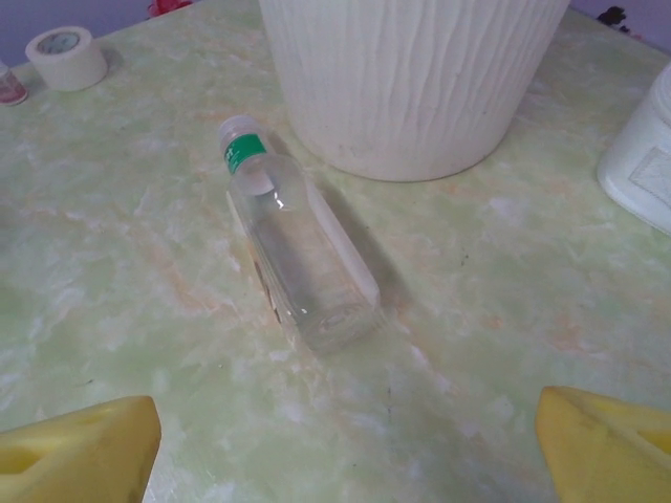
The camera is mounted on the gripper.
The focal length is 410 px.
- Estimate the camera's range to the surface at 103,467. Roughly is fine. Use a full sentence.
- The distance from the camera to the surface at 103,467 is 3 in.
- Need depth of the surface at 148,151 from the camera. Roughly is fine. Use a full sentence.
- The surface at 148,151 has a depth from the camera of 15 in.
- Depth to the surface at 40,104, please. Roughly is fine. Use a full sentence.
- The distance between the lens and the surface at 40,104 is 17 in.
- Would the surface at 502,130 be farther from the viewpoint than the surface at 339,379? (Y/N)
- Y.
